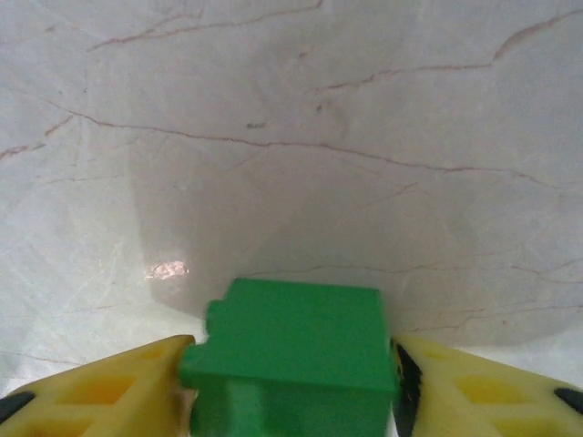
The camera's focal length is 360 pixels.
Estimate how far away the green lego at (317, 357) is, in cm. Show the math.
Physical size ≈ 4.2 cm
Endpoints: (182, 357), (392, 357)
Size in pixels = 392 − 182 = 210 px
Distance from the camera = focal length × physical size / size in pixels = 360 × 4.2 / 210 = 7.2 cm
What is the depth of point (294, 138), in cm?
7.8
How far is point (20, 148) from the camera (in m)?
0.087
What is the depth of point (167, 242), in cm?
9.3
